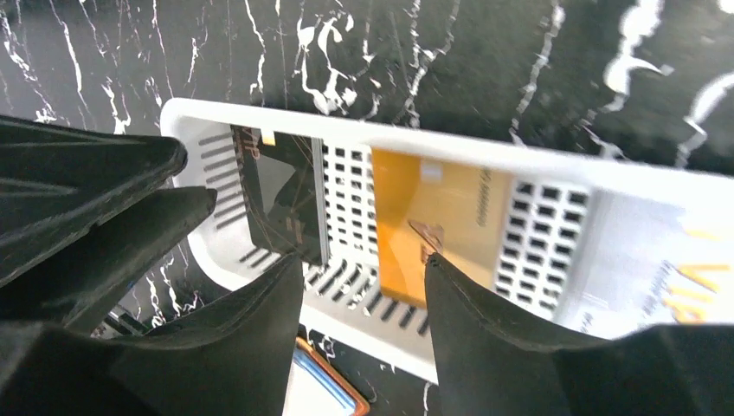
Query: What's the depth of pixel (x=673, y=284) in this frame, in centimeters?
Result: 12.5
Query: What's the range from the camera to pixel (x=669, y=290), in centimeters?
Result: 12.7
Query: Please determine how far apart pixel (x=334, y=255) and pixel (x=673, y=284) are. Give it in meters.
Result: 0.154
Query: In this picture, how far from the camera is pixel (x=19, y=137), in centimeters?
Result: 12.9
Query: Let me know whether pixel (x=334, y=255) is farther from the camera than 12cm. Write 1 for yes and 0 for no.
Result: 1
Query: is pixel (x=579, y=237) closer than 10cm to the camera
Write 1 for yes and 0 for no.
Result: 0
